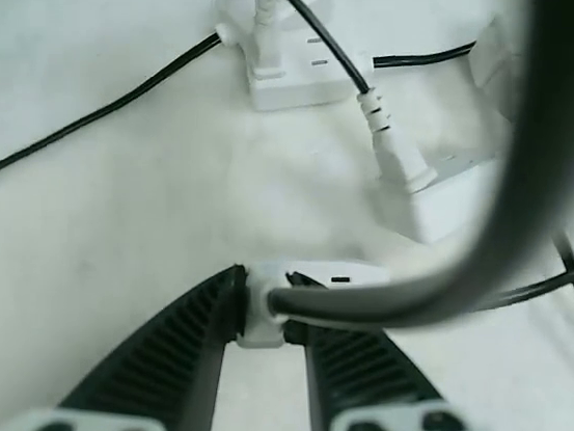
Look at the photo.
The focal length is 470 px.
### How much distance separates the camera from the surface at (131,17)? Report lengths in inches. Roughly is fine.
9 inches

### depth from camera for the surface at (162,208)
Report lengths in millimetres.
191 millimetres

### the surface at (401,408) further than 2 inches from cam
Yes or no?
yes

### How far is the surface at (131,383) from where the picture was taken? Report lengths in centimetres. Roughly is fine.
9 centimetres

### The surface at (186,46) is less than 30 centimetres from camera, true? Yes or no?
yes

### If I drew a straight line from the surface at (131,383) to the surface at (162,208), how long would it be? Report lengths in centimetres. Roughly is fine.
11 centimetres

